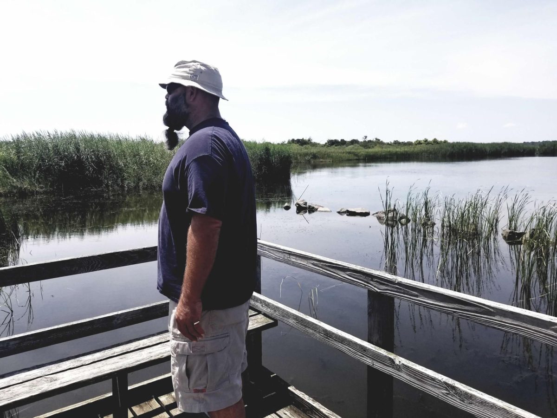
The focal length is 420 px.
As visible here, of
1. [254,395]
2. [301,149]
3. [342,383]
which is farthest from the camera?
[301,149]

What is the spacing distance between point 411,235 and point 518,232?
7.29ft

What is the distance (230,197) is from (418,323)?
4.34 metres

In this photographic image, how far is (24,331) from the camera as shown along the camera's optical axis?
17.3 ft

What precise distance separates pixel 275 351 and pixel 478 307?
10.9ft

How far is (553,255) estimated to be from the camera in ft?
20.4

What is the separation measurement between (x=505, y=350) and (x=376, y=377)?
3.04 m

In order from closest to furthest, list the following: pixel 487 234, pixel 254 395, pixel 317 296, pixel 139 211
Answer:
pixel 254 395 → pixel 317 296 → pixel 487 234 → pixel 139 211

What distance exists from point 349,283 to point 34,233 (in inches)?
398

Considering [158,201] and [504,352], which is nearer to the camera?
[504,352]

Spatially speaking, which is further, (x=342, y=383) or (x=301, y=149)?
(x=301, y=149)

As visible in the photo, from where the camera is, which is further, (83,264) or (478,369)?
(478,369)

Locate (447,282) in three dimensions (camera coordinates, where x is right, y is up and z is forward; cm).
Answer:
(274, -119, 682)

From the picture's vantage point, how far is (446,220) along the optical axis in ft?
31.4

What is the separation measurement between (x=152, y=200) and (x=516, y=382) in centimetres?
1332

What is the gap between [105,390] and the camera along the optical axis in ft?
12.9

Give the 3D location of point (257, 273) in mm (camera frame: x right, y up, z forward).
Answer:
(-162, -496, 3223)

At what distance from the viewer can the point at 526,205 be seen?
1361 cm

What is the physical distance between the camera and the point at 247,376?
9.07 ft

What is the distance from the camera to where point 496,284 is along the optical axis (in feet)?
21.8

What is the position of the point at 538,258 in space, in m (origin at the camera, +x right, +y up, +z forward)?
(4.07, -0.78, 6.57)

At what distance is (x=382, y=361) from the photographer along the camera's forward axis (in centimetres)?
212

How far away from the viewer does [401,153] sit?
172 feet
